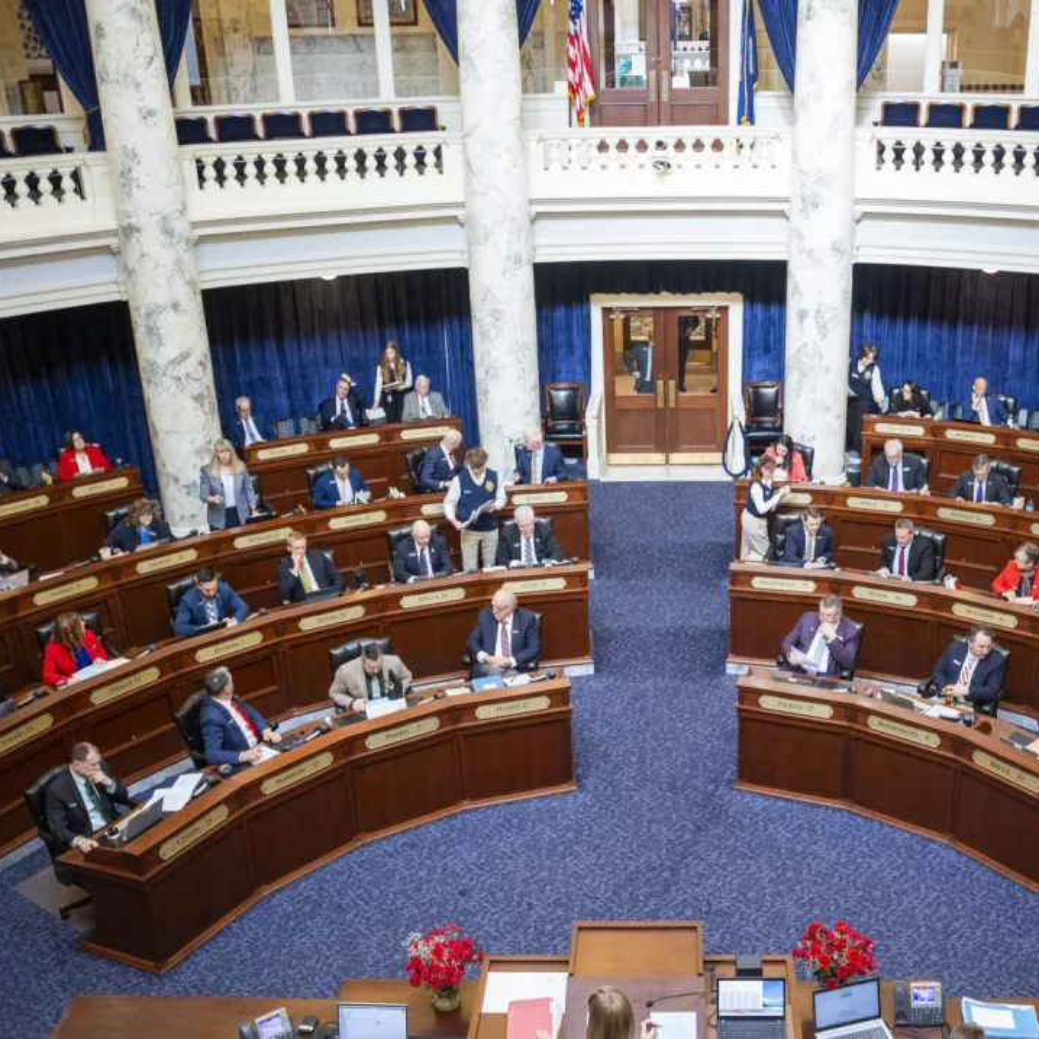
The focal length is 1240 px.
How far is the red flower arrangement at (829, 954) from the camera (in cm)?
534.0
